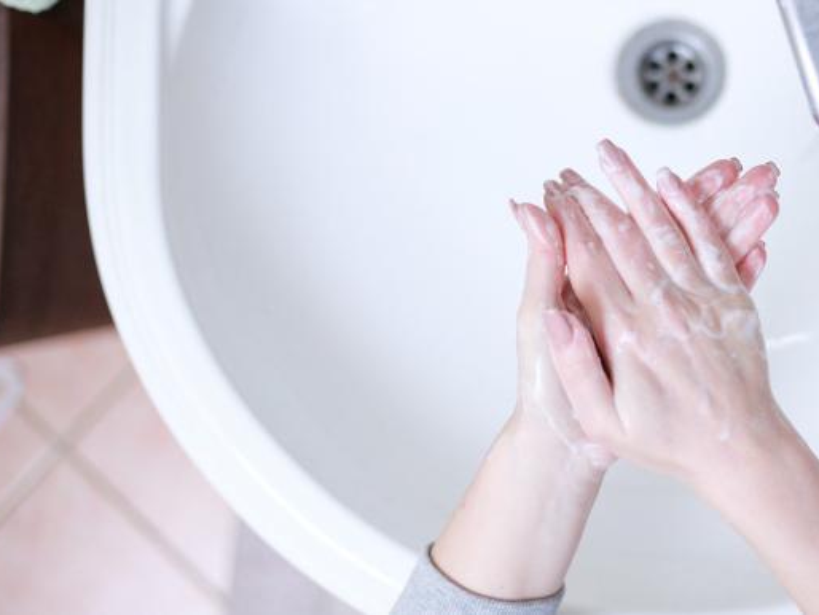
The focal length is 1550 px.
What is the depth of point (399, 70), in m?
0.929
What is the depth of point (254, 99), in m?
0.868
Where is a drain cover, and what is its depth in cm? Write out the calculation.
Pixel: (671, 72)
Edges: (617, 80), (722, 64)
Size in pixels = √((722 − 617)² + (80 − 64)²) = 106 px
Actual size ≈ 6.5 cm
Distance from the camera = focal length × actual size / size in pixels = 1550 × 6.5 / 106 = 95.0 cm
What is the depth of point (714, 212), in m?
0.814
